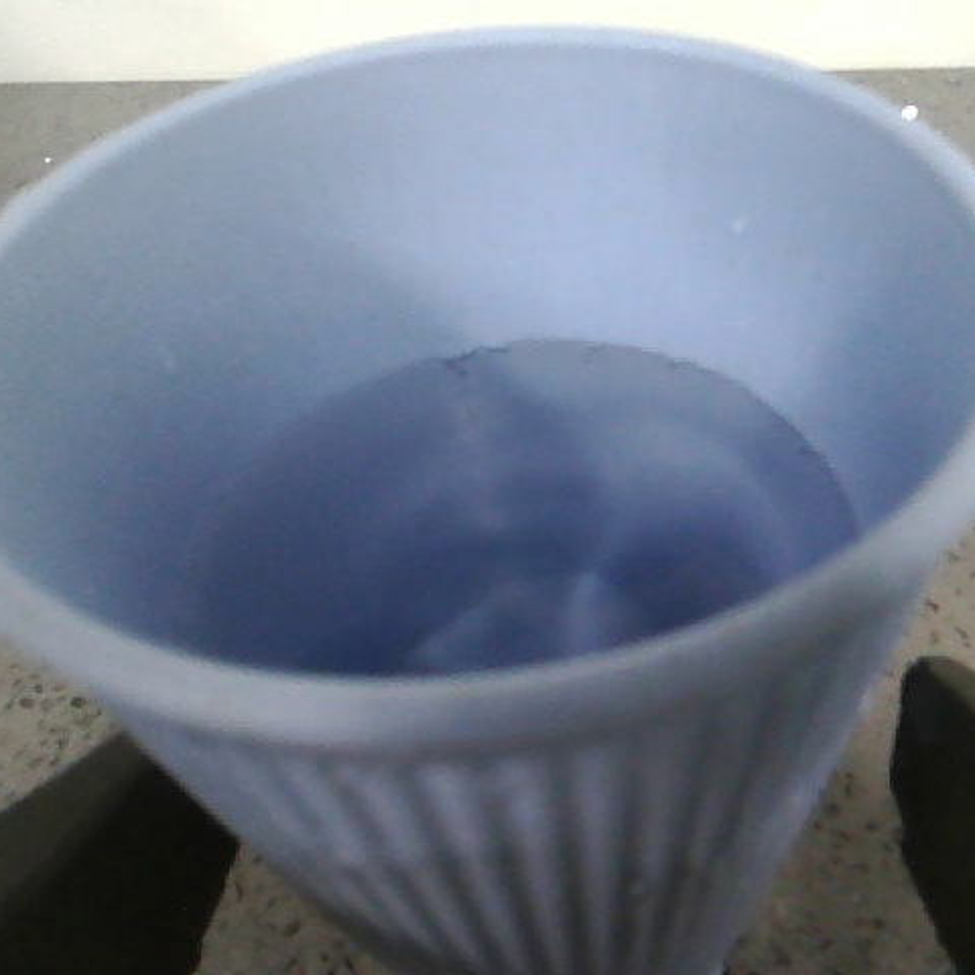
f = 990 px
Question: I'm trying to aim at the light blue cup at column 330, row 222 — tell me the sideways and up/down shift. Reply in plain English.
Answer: 2.6cm left and 5.9cm up should do it.

